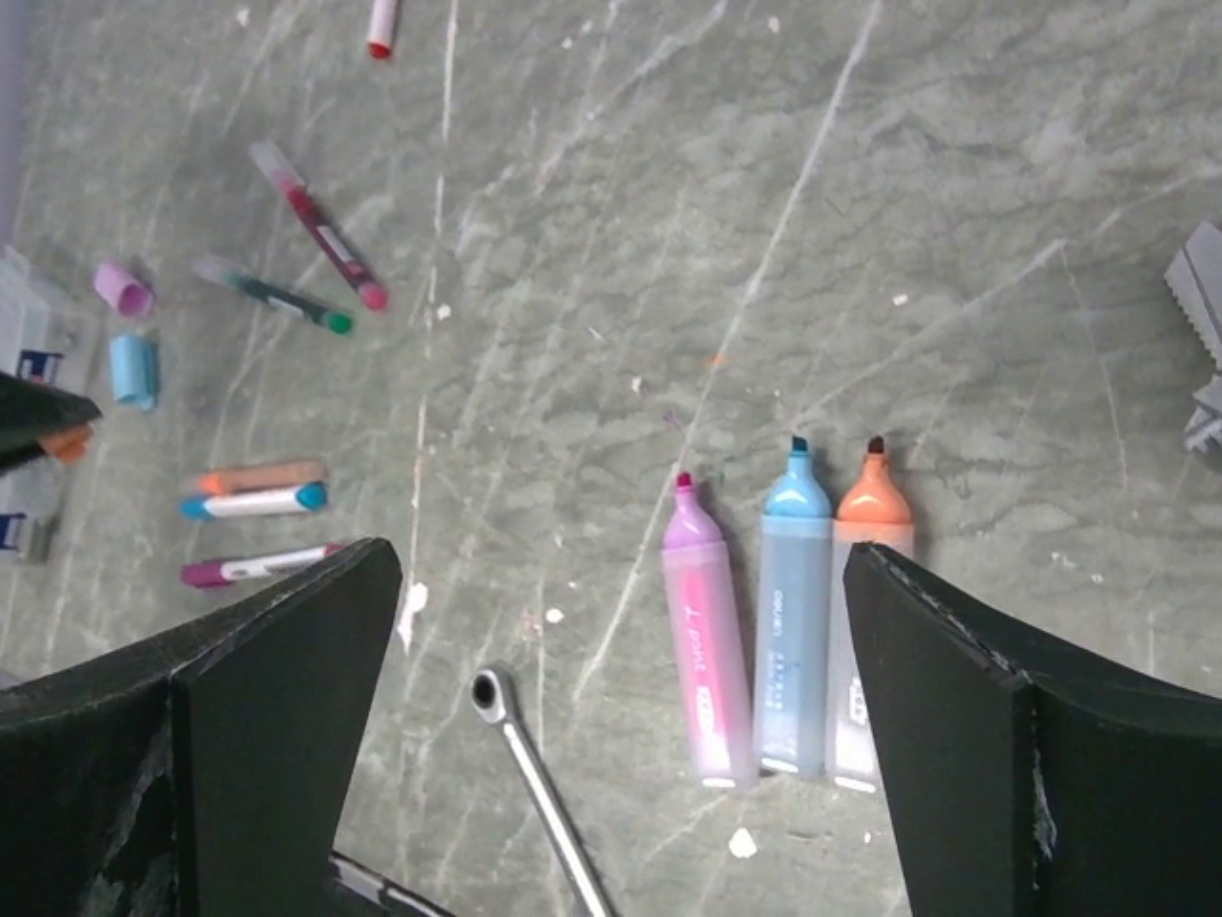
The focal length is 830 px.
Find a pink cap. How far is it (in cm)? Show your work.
Pixel: (119, 287)
Opposite edges: (99, 267), (146, 315)
Size in pixels = √((146 - 99)² + (315 - 267)²) = 67 px
True size ≈ 4.1 cm
Depth = focal length × true size / size in pixels = 830 × 4.1 / 67 = 50.8 cm
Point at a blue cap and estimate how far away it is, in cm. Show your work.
Pixel: (130, 348)
Opposite edges: (131, 334), (135, 405)
Size in pixels = √((135 - 131)² + (405 - 334)²) = 71 px
True size ≈ 4.3 cm
Depth = focal length × true size / size in pixels = 830 × 4.3 / 71 = 50.3 cm
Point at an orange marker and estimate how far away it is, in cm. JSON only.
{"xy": [873, 511], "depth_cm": 23.9}
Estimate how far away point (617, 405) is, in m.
0.31
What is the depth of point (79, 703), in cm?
7.4
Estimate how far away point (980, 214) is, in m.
0.24
